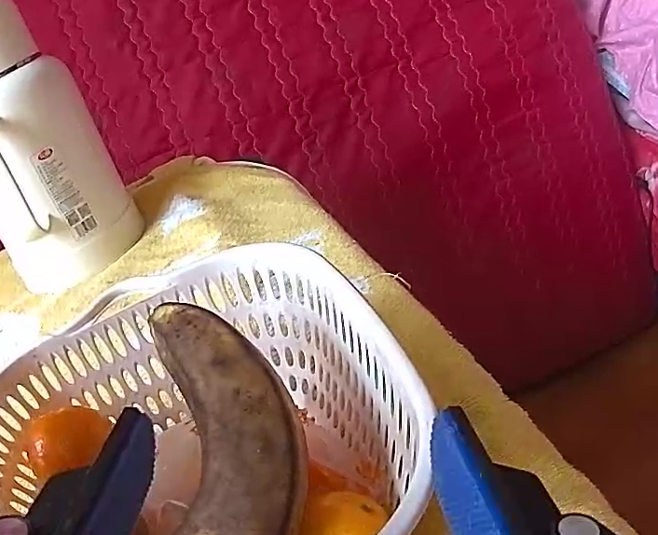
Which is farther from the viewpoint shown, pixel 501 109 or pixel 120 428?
pixel 501 109

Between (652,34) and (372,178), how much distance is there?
26.24 inches

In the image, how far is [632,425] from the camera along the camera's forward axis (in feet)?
3.12

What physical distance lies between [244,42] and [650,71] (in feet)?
2.57

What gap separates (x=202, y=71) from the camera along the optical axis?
0.90 metres

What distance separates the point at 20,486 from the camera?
0.654ft

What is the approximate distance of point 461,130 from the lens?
97.3 centimetres

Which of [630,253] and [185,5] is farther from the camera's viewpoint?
[630,253]

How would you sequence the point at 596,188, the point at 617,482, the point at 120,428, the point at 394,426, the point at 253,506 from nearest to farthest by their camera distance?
the point at 120,428, the point at 253,506, the point at 394,426, the point at 617,482, the point at 596,188

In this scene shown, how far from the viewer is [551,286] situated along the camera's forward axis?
1.07m

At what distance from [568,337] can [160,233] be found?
913 mm

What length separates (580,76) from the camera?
38.76 inches

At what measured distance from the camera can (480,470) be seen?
9.7 centimetres

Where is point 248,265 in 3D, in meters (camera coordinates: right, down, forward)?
(-0.033, -0.001, 0.236)

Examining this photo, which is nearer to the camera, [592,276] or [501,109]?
[501,109]

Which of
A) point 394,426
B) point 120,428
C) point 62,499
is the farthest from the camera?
point 394,426

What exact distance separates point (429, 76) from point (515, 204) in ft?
0.92

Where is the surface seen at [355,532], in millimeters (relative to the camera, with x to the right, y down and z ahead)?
(8, 75, 151)

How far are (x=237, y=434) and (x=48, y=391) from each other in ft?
0.41

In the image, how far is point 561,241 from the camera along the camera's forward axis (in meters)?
1.05

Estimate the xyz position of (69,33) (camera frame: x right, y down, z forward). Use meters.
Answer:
(-0.435, -0.403, 0.847)

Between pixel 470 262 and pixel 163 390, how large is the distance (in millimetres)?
854

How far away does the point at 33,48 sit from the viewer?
0.40 meters
